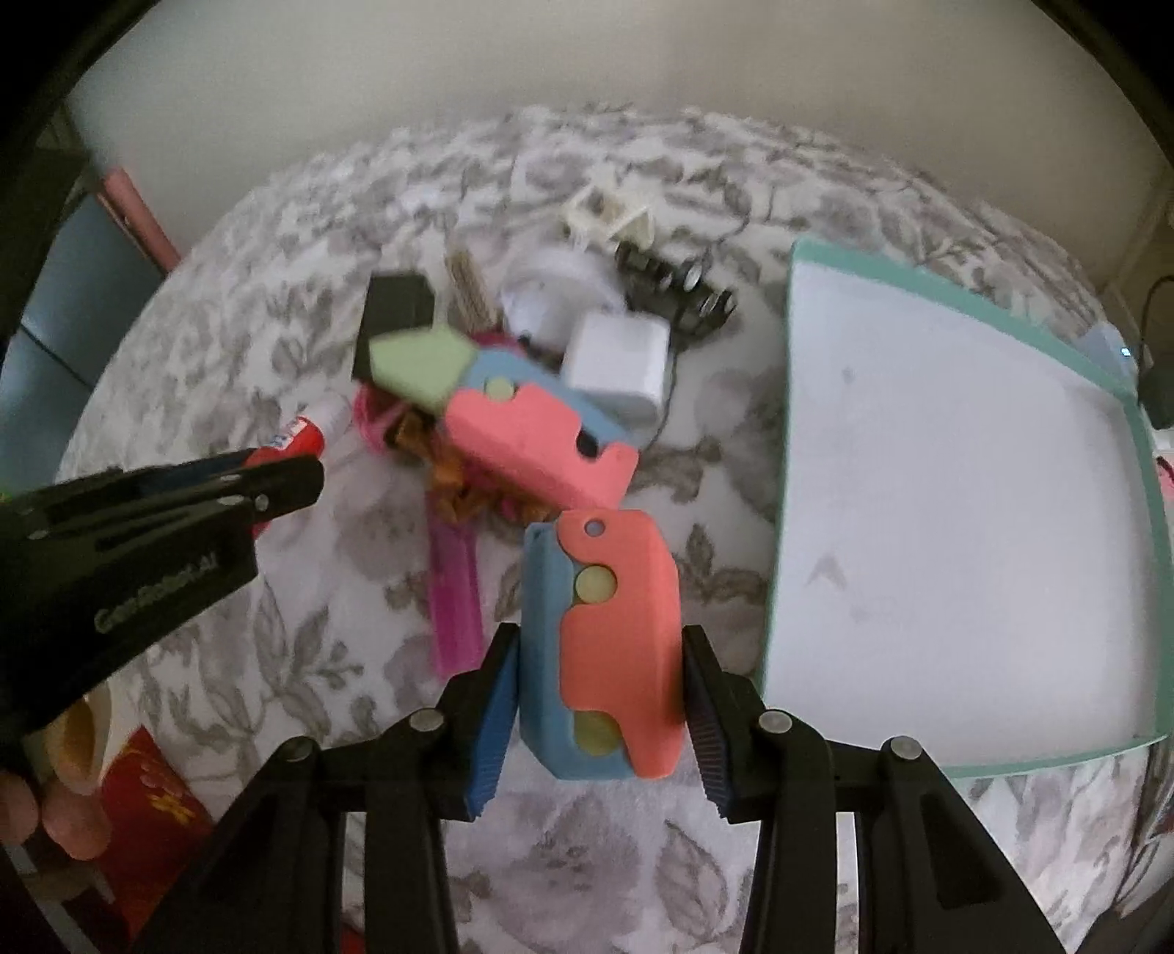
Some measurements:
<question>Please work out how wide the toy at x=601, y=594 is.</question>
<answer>It measures about 0.038 m.</answer>
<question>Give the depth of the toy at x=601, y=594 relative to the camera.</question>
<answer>0.107 m or so.</answer>
